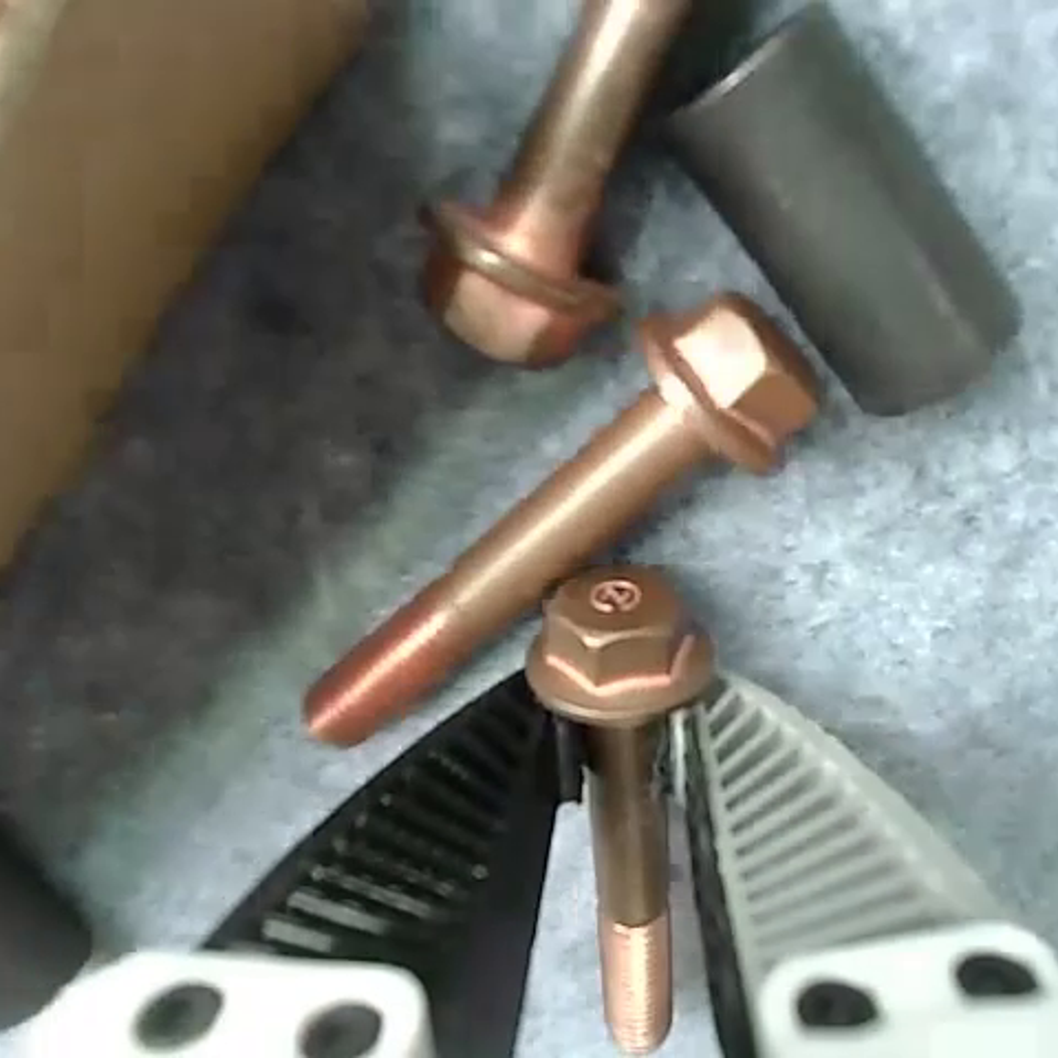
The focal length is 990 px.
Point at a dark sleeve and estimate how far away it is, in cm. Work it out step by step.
Location: (836, 210)
Edges: (739, 65), (973, 382)
Span in the image = √((973 − 739)² + (382 − 65)²) = 394 px
Actual span ≈ 3.9 cm
Depth = focal length × actual span ÷ span in the image = 990 × 3.9 ÷ 394 = 9.8 cm
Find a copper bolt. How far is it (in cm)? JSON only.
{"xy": [622, 664], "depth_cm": 10.8}
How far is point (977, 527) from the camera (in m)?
0.12
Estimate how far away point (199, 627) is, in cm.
12.8
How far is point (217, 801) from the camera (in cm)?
14.0
